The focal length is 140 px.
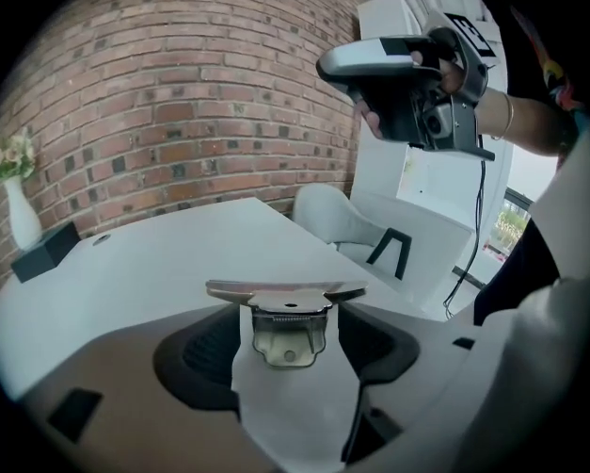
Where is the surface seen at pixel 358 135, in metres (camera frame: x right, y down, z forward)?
(0.385, -0.605, 0.705)

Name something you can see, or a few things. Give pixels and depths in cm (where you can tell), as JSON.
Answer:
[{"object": "worktop", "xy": [180, 236], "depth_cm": 25.2}, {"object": "dark box", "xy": [45, 252]}, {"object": "small round fitting", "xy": [102, 240]}]

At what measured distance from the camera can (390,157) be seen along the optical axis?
1.756ft

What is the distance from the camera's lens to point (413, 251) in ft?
1.77

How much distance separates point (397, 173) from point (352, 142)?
0.34 metres

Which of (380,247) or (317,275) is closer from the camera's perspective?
(317,275)

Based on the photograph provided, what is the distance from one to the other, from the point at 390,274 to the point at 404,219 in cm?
27.5

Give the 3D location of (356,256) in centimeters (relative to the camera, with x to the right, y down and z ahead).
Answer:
(32.7, 10.8, 72.4)

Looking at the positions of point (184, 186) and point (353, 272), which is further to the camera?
point (184, 186)

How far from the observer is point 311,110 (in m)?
0.48

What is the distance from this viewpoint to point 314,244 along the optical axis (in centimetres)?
25.1

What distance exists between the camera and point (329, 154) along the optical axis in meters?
0.65

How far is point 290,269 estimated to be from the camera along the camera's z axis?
19.7 centimetres

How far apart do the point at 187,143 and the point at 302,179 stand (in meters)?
0.47

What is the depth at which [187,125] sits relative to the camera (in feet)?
0.94

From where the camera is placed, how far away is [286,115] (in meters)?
0.44

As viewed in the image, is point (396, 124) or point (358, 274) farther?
point (358, 274)

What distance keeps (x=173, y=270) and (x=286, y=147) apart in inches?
21.54
